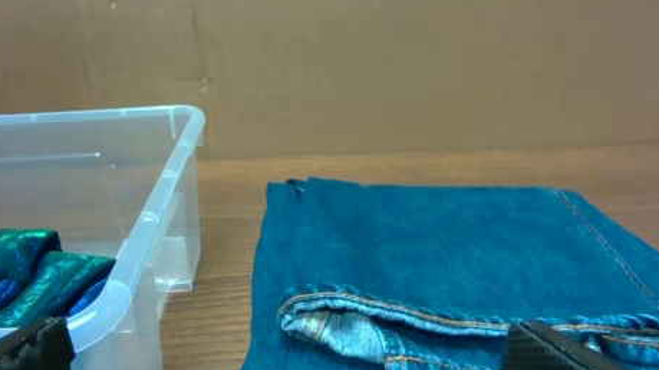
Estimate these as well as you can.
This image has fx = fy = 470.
The left/right gap between the gripper fingers and the blue garment at pixel column 402, row 270 measures 8.2 cm right.
Aligning the TCP with the container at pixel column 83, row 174 requires a shift to the left.
The along-axis distance from the fingertips to the container works out to 31.6 cm.
The along-axis distance from the fingertips to the blue garment at pixel column 402, row 270 works out to 20.2 cm.
